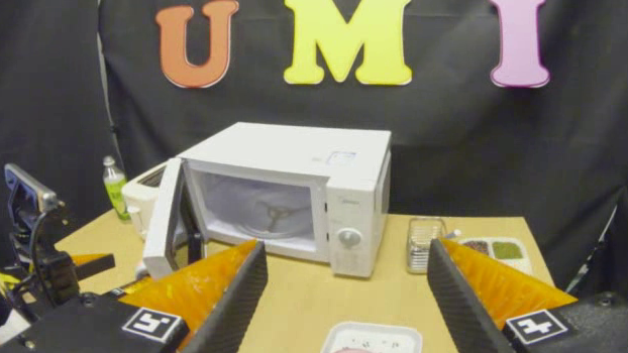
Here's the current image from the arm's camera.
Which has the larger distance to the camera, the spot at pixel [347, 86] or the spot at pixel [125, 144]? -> spot at pixel [125, 144]
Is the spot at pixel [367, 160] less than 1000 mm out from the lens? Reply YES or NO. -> YES
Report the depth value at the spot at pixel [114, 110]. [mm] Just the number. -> 1064
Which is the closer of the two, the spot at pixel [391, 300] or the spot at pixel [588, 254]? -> spot at pixel [391, 300]
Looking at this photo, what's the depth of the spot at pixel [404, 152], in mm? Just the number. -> 868
